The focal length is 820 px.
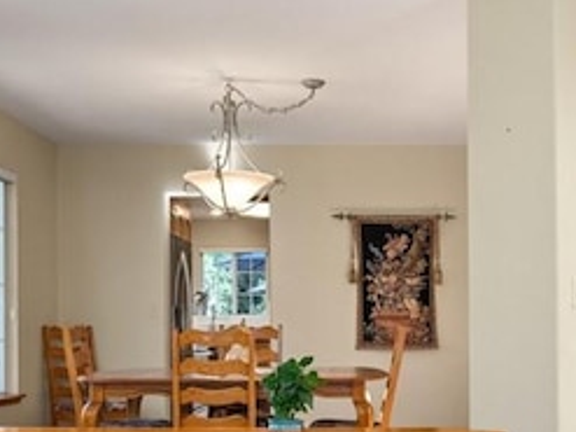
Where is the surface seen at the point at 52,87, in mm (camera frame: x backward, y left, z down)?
(-5224, 1379, -743)

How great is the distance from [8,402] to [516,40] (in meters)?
4.12

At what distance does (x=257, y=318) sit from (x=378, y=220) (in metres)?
3.19

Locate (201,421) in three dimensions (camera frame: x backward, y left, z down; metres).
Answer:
(-3.77, 0.39, 0.95)

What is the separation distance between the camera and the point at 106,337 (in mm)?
6701

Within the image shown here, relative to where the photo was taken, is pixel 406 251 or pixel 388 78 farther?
pixel 406 251

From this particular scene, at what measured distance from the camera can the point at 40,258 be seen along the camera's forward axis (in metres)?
6.44

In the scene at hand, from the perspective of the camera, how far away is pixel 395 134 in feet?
20.7

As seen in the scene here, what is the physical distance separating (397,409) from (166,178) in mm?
2643

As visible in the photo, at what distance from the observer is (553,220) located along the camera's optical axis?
2998mm

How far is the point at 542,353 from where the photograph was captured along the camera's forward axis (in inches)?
117

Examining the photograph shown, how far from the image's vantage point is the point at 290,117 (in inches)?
232

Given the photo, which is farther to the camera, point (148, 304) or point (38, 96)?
point (148, 304)

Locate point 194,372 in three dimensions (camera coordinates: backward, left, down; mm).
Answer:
(-3715, 413, 709)

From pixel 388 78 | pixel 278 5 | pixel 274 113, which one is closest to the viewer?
pixel 278 5

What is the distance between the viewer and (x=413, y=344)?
21.3ft

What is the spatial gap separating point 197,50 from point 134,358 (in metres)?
3.13

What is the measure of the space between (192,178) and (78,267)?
2.52 meters

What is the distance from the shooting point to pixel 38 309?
634 cm

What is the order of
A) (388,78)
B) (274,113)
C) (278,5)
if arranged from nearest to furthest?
1. (278,5)
2. (388,78)
3. (274,113)

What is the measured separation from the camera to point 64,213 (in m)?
6.87

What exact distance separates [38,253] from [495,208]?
417 centimetres

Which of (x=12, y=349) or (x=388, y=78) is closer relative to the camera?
(x=388, y=78)
